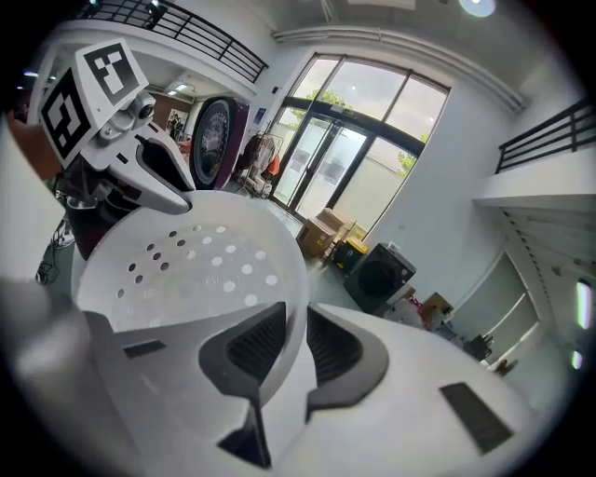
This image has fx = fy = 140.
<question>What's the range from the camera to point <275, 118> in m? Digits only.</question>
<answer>3.12</answer>
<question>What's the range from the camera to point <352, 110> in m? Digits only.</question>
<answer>2.24</answer>
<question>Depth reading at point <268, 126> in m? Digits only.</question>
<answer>3.15</answer>
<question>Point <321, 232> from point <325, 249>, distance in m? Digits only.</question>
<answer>0.54</answer>
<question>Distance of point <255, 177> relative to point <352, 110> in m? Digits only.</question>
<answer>3.00</answer>
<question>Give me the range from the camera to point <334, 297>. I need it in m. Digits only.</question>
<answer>1.75</answer>
